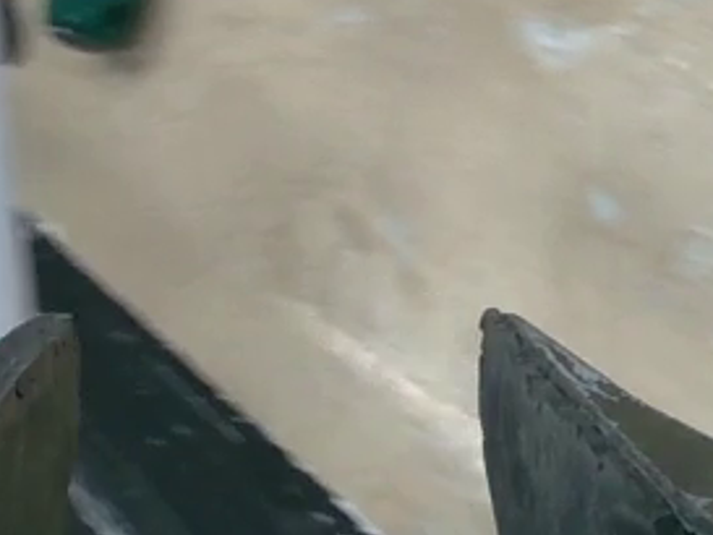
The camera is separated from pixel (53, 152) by 0.406 meters.
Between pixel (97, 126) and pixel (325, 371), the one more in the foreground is pixel (325, 371).
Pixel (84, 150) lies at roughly 0.396 meters from the camera.
